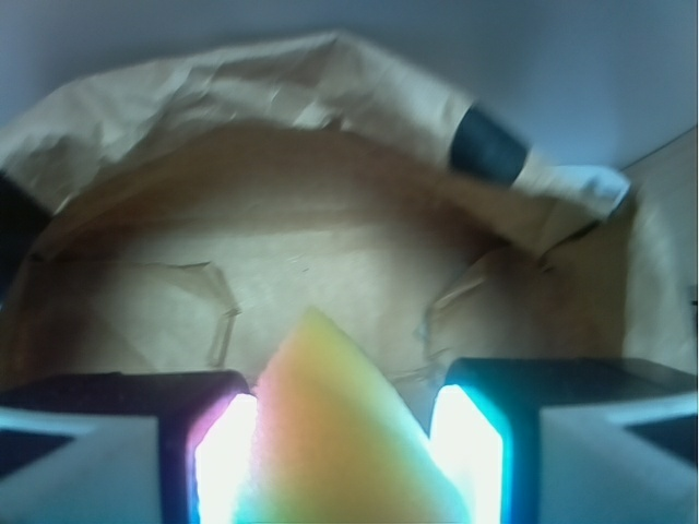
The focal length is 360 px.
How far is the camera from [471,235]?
173 millimetres

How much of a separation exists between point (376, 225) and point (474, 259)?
0.164 ft

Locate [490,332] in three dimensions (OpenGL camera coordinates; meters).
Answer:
(0.073, -0.030, -0.164)

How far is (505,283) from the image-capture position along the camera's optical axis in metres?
0.167

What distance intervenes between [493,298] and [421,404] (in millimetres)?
59

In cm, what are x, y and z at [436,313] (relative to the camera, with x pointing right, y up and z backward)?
(4.8, -2.2, -16.7)

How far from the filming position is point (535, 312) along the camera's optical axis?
16.2cm

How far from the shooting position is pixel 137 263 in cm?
16.0

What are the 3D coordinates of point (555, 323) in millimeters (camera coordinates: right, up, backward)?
(101, -26, -159)

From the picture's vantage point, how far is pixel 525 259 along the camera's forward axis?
0.164 metres

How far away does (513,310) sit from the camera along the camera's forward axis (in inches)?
6.47

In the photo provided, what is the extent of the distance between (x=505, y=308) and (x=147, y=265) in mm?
165

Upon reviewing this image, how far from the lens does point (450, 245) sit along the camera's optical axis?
17.4 cm

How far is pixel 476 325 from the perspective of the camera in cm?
16.5

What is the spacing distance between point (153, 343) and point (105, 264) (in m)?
0.042

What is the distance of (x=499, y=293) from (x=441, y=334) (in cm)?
3.4

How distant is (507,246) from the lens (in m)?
0.169

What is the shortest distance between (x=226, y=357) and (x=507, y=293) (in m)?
0.131
